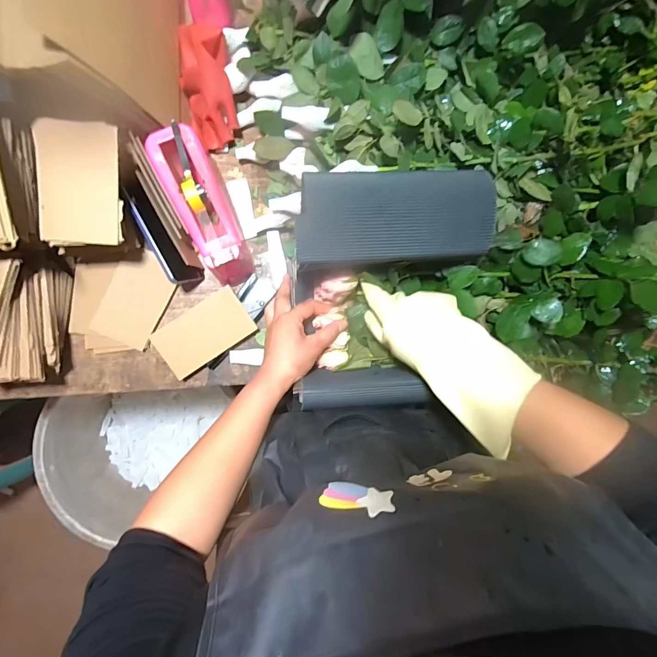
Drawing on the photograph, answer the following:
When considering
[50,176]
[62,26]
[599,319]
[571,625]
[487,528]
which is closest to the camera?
[571,625]

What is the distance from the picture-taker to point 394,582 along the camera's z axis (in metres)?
0.20

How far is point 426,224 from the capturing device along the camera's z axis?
1.322 ft

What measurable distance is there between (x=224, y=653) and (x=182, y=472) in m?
0.21

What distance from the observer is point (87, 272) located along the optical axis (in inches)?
20.80

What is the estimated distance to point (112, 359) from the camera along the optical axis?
55.1 centimetres

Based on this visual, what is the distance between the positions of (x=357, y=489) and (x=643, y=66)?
841 mm

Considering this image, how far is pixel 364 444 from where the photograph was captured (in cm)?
39.0

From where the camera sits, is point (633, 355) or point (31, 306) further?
point (633, 355)

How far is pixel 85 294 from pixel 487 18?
68.8 centimetres

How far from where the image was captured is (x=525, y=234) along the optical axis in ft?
1.79

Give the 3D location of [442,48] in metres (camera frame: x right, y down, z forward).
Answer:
(0.165, -0.407, 0.533)

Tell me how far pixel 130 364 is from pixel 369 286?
0.38 metres

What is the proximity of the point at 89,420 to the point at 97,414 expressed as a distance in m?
0.03

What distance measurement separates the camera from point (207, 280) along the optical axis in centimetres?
56.4

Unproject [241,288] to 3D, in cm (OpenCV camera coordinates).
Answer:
(-13.4, -6.2, 55.8)

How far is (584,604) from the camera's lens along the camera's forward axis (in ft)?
0.62

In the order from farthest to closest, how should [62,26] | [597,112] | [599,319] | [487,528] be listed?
[597,112] > [599,319] > [62,26] > [487,528]

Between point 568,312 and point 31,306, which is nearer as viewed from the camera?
point 31,306

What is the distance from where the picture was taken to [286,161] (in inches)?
21.28

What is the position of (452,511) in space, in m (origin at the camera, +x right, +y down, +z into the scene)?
(0.076, 0.112, 0.230)

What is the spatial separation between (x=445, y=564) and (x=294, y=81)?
59.2 cm

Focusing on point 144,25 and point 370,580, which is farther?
point 144,25
